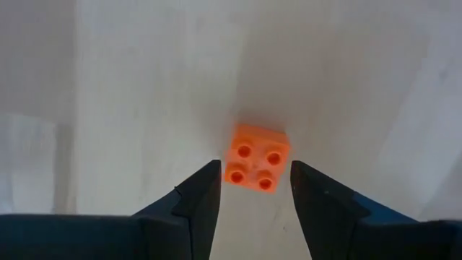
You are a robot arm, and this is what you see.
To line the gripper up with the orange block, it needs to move 0.4 centimeters right.
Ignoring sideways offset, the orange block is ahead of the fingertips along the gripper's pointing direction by 2.0 centimeters.
